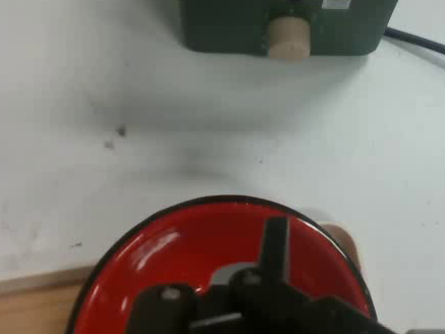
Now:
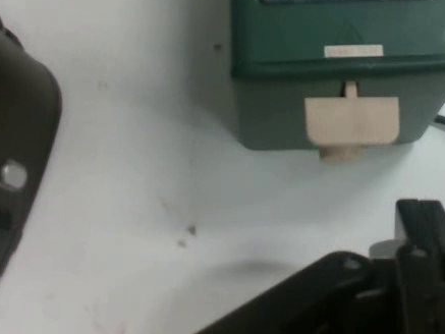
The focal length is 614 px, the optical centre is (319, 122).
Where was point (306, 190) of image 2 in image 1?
[251, 97]
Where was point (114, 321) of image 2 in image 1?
[26, 222]
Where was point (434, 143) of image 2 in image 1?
[389, 59]
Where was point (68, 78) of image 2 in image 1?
out of view
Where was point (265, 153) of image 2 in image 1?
[208, 56]
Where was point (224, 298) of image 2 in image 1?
[154, 204]
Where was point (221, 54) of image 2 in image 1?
out of view
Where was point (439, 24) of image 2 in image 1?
out of view
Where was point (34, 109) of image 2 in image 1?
out of view
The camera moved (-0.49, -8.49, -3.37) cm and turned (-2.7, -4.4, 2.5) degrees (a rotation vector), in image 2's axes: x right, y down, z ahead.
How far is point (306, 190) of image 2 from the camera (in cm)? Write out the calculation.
In image 1: (251, 97)
Lens distortion: small
With the camera's turn undone = (251, 97) rotated by (2.7, 4.4, -2.5) degrees = (297, 70)
Disparity in y = 70 − 190 = -120 px
Pixels from centre = 70 − 122 = -52 px
Depth = (focal length × move down − pixels from centre × move ahead) ÷ disparity = (614 × (-8.49) − (-52) × (-3.37)) ÷ (-120) = (-5212.86 − 175.24) ÷ (-120) = -5388.1 ÷ (-120) = 44.9 cm
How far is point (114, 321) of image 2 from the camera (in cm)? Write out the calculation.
In image 1: (26, 222)
Lens distortion: small
With the camera's turn undone = (26, 222) rotated by (2.7, 4.4, -2.5) degrees = (87, 201)
Disparity in y = 201 − 321 = -120 px
Pixels from centre = 201 − 122 = 79 px
Depth = (focal length × move down − pixels from centre × move ahead) ÷ disparity = (614 × (-8.49) − 79 × (-3.37)) ÷ (-120) = (-5212.86 − (-266.23)) ÷ (-120) = -4946.63 ÷ (-120) = 41.2 cm
